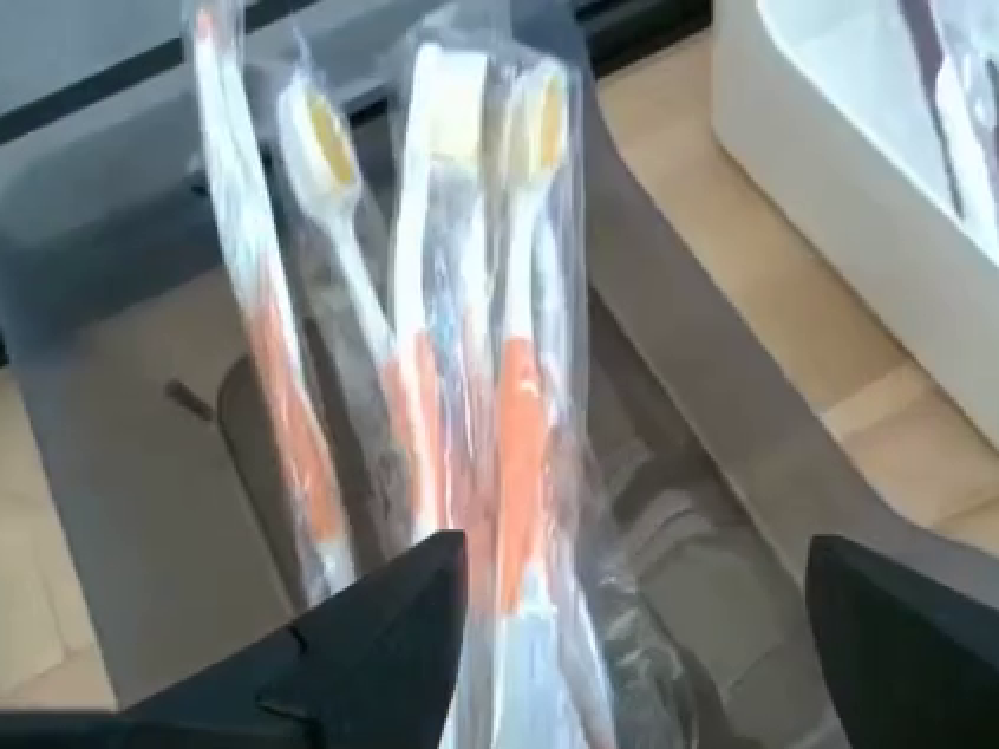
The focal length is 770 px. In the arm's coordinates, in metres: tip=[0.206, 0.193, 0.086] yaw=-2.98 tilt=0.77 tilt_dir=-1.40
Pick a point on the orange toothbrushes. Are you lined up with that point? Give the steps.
Orange toothbrushes: at (464, 402)
Spot straight below the gripper: (610, 662)
Gap right in the picture ≈ -0.030 m
Gap up in the picture ≈ 0.043 m
Picture right, in the arm's axes = (cos(yaw), sin(yaw)) = (cos(-2.98), sin(-2.98)) = (-0.987, -0.161)
Picture up, in the arm's axes = (-sin(yaw), cos(yaw)) = (0.161, -0.987)
Move = gap right · picture right + gap up · picture up = -0.030 · (-0.987, -0.161) + 0.043 · (0.161, -0.987) = (0.037, -0.038) m
Target = tip + move = (0.206, 0.193) + (0.037, -0.038) = (0.243, 0.155) m
Distance to move = √(0.037² + (-0.038)²) = 0.053 m
Lined up (within 0.02 m)? 0.053 ≥ 0.02, so no
